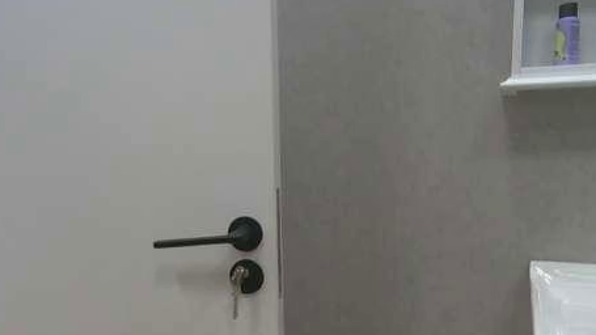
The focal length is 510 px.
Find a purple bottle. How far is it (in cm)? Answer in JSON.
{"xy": [569, 28], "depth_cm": 97.8}
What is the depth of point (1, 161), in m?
0.649
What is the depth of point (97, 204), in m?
0.659
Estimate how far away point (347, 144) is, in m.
1.240
